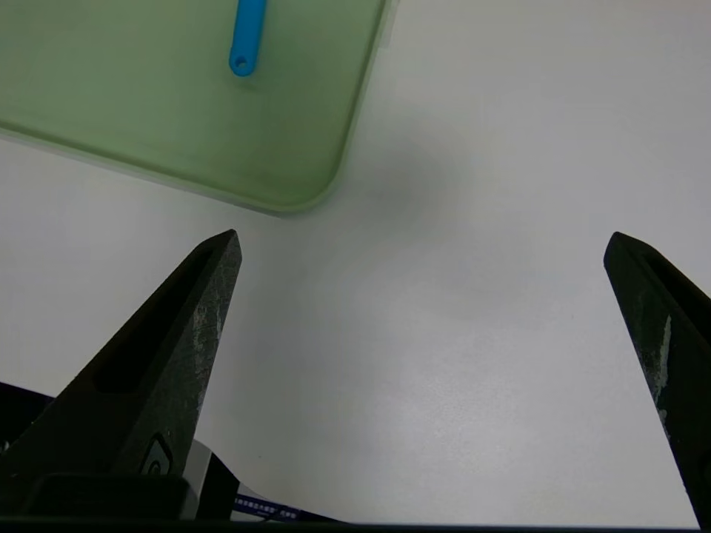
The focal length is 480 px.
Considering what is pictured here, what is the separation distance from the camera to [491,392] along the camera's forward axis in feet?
0.924

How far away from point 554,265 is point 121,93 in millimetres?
275

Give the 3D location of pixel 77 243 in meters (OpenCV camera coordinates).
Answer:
(-0.165, -0.013, 0.293)

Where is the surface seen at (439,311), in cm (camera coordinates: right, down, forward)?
(5.0, 2.7, 28.3)

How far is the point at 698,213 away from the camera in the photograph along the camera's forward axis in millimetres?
275

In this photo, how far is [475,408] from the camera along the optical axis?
282 millimetres

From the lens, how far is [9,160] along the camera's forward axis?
294 millimetres

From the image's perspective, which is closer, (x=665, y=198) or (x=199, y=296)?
(x=199, y=296)

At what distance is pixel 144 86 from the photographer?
0.288 metres

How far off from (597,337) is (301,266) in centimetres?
18.1

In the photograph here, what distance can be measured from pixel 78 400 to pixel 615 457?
0.301 metres

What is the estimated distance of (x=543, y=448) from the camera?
0.920 feet

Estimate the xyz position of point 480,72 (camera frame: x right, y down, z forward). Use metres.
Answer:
(0.074, -0.115, 0.281)

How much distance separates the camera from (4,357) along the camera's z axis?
0.971ft

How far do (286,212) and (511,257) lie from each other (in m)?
0.136

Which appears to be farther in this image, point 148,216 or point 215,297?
point 148,216

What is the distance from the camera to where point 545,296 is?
0.918ft

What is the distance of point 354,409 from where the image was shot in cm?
28.6

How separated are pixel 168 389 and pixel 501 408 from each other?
0.245 meters

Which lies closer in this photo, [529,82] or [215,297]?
[215,297]

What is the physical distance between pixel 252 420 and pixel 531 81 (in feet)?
0.857
